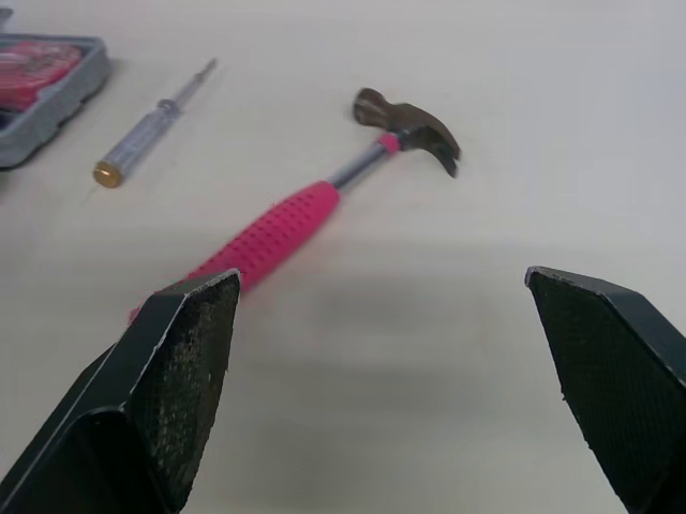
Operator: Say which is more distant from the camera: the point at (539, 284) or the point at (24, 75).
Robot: The point at (24, 75).
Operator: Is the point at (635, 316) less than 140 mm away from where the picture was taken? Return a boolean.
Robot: True
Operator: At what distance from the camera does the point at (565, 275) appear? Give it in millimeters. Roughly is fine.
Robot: 88 mm.
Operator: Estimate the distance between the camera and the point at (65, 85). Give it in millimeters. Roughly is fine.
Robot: 246 mm.
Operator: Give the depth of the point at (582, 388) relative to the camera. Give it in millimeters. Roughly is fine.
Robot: 79 mm.
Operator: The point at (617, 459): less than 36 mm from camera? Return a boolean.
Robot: False
